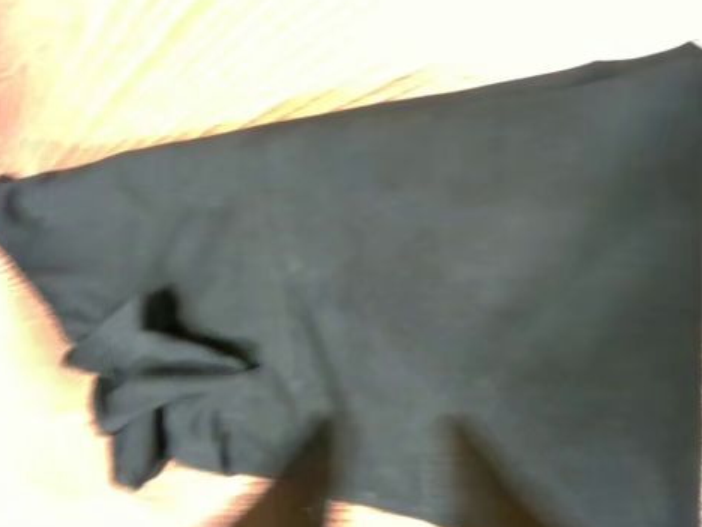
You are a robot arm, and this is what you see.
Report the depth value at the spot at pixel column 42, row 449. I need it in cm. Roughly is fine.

59 centimetres

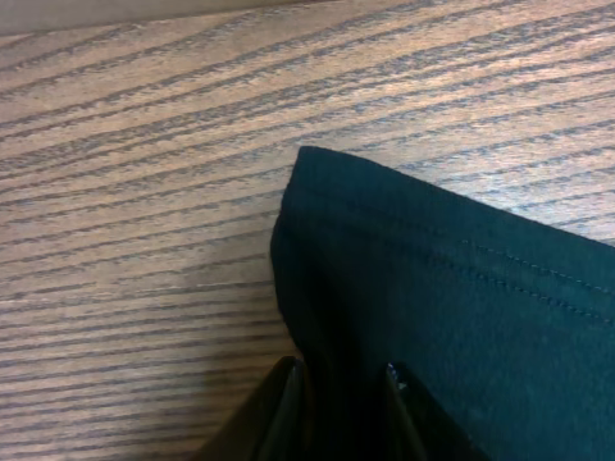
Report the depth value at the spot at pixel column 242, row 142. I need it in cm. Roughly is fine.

12 centimetres

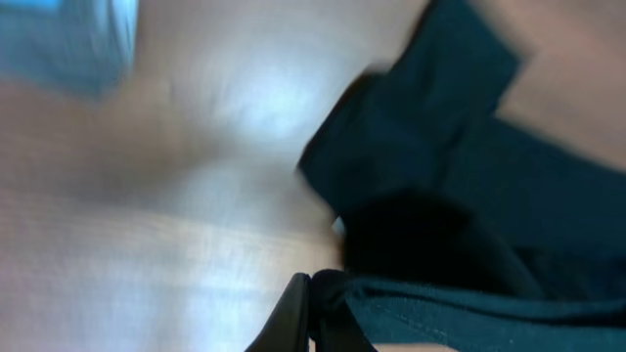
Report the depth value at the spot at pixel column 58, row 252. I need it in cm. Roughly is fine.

28 centimetres

